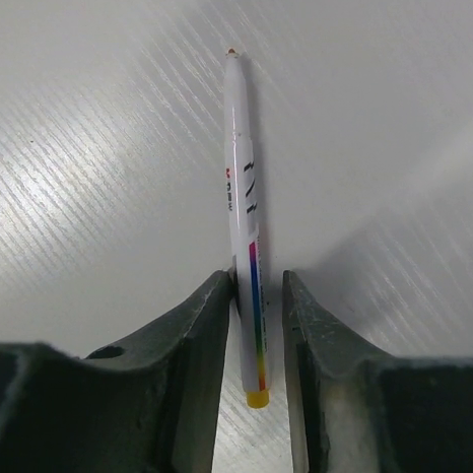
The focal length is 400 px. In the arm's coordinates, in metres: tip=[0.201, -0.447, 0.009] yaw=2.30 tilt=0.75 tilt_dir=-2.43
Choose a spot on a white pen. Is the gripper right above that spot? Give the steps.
White pen: pixel (240, 163)
Spot straight below the gripper: (275, 282)
Error right in the image ≈ -0.012 m
Error up in the image ≈ 0.043 m
Image right, in the arm's axes = (cos(yaw), sin(yaw)) = (cos(2.30), sin(2.30)) = (-0.666, 0.746)
Image up, in the arm's axes = (-sin(yaw), cos(yaw)) = (-0.746, -0.666)
Move = error right * image right + error up * image up = -0.012 * (-0.666, 0.746) + 0.043 * (-0.746, -0.666) = (-0.024, -0.038) m
Goal = tip + move = (0.201, -0.447) + (-0.024, -0.038) = (0.177, -0.485) m
Distance to move = sqrt((-0.024)^2 + (-0.038)^2) = 0.045 m
Lined up (within 0.02 m)? 0.045 >= 0.02, so no
